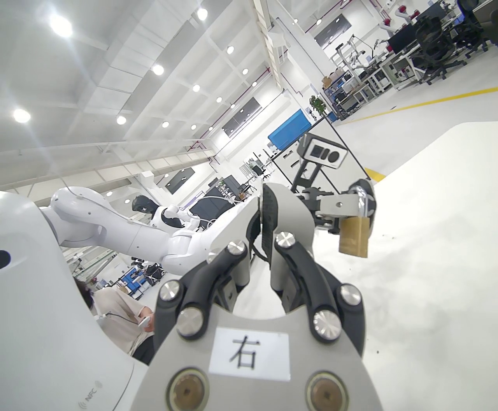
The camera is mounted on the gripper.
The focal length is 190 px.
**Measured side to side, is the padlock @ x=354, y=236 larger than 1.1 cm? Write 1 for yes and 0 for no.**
1

